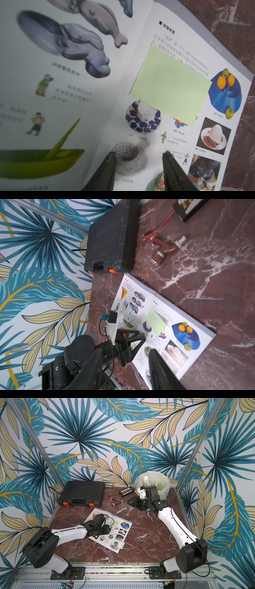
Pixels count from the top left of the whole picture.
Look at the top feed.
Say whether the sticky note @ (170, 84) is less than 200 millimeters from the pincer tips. Yes.
